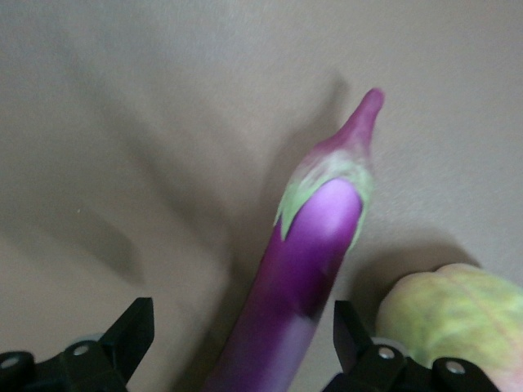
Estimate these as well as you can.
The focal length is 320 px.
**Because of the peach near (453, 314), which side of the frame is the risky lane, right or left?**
right

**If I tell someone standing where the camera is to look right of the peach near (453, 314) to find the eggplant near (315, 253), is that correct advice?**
no

